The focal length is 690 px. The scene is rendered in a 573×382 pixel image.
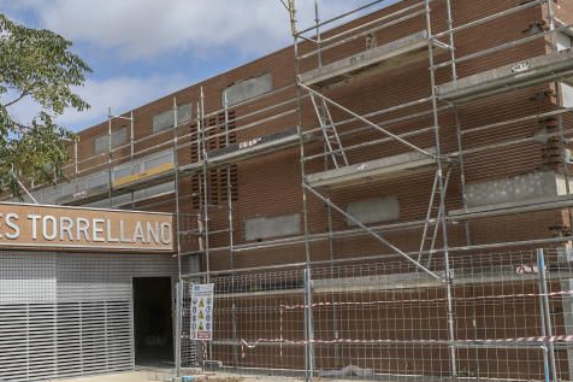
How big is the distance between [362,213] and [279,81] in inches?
180

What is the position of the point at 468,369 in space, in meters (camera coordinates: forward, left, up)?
(13.00, -3.48, -3.41)

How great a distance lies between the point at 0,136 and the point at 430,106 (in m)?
8.77

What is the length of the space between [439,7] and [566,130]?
394 centimetres

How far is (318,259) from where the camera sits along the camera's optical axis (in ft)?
53.4

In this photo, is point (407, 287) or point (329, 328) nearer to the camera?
point (407, 287)

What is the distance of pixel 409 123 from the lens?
15.1m

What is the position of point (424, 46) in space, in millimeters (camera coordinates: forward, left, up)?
(14195, -2821, 2949)

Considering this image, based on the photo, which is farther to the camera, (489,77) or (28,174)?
(489,77)

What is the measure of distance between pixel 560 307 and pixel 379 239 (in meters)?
3.65

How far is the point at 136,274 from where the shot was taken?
18505 mm

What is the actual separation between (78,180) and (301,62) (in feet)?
34.8

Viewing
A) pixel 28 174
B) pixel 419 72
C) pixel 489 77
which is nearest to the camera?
pixel 28 174

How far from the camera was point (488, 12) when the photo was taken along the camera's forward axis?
46.2 feet

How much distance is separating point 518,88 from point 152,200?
11914 millimetres

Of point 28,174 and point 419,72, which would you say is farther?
point 419,72

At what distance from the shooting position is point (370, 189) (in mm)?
15410

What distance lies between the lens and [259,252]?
58.5 feet

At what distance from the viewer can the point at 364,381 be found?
1396 cm

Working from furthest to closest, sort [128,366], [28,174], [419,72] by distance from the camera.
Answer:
[128,366] > [419,72] > [28,174]

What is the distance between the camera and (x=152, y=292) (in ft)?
81.0

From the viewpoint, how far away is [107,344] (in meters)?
17.5

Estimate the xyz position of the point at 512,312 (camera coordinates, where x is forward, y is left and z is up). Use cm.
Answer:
(1253, -414, -224)
